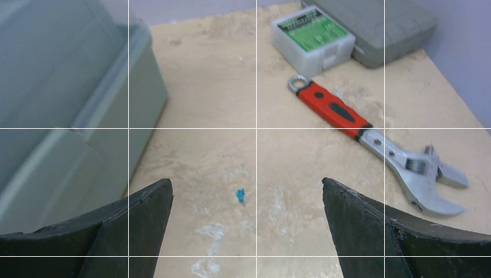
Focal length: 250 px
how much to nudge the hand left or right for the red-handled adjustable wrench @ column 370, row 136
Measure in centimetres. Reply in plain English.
That's 14.7 centimeters to the right.
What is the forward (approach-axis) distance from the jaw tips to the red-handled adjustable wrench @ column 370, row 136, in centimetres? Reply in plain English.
About 12.8 centimeters, forward only.
